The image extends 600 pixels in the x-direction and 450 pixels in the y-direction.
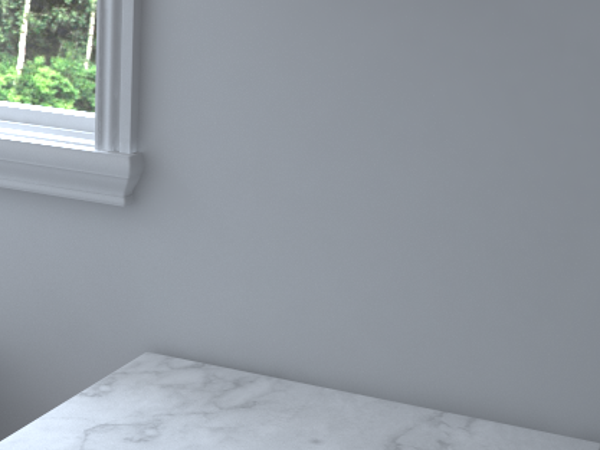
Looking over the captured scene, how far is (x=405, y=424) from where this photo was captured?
81.7 inches

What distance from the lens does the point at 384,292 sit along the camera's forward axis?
215cm

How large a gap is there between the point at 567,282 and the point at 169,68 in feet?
2.53

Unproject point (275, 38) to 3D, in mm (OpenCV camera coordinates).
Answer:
(-41, -311, 2129)

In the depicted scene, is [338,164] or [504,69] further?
[338,164]

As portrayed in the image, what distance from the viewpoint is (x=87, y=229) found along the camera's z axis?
2.35m

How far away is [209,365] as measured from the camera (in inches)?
89.9

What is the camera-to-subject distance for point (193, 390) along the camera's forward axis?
2.17 m

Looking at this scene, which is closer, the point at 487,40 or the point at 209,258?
the point at 487,40

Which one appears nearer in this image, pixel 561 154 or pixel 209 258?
pixel 561 154

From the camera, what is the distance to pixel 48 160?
229 centimetres

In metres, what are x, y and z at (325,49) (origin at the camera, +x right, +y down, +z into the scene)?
(0.04, -0.29, 2.10)

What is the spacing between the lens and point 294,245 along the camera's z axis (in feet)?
7.20

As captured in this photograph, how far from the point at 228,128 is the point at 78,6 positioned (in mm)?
12266

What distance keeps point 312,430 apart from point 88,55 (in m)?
12.5

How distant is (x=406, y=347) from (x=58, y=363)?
70 centimetres

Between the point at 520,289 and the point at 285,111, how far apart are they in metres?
0.49

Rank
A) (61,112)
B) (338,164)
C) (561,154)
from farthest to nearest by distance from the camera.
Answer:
(61,112) > (338,164) > (561,154)

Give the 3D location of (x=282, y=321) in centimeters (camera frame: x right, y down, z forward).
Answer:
(-3, 17, 223)

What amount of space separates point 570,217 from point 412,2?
423 millimetres

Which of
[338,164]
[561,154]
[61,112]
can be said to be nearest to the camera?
[561,154]

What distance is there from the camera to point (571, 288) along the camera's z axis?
2030 mm

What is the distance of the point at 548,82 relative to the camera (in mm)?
1976
